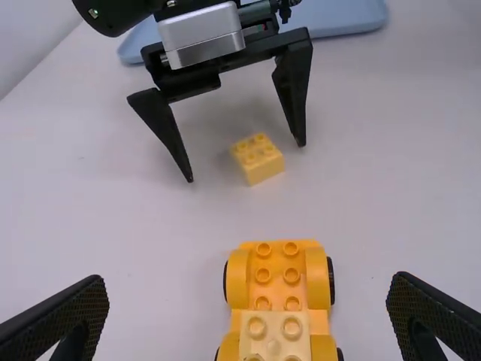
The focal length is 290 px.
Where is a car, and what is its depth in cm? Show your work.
Position in the image: (279, 277)
Endpoints: (225, 300), (334, 300)
Span in the image = 334 - 225 = 109 px
Real span: about 5.8 cm
Depth = focal length * real span / span in the image = 290 * 5.8 / 109 = 15.4 cm
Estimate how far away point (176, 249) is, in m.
0.214
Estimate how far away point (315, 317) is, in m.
0.150
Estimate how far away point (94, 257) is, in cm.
22.3
